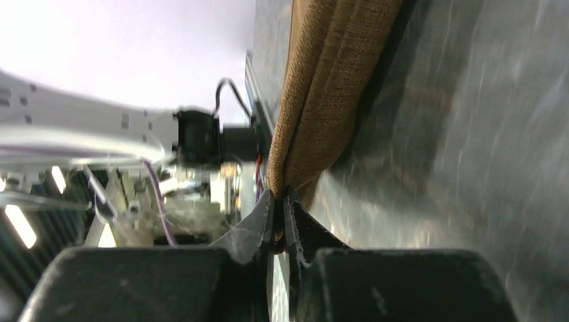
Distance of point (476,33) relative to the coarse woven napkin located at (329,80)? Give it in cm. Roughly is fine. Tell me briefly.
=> It comes to 6 cm.
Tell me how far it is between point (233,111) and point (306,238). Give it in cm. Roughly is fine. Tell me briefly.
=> My estimate is 73 cm.
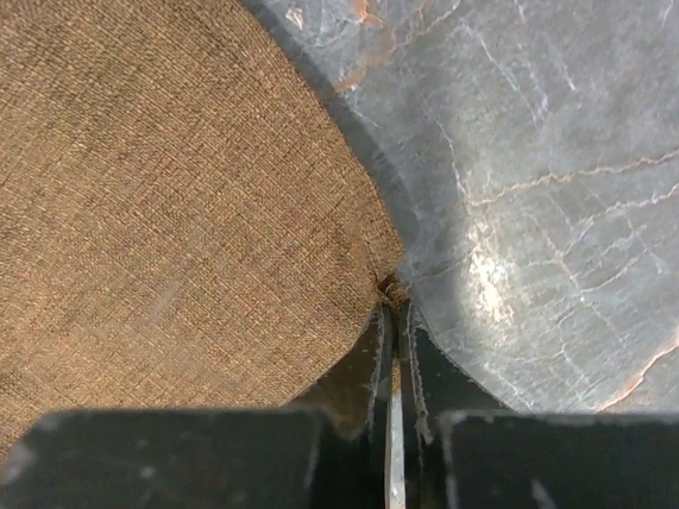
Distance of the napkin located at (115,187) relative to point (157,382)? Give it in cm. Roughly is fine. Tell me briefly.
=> It comes to 6 cm.
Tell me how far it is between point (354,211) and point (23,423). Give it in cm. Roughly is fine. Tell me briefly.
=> My estimate is 12 cm.
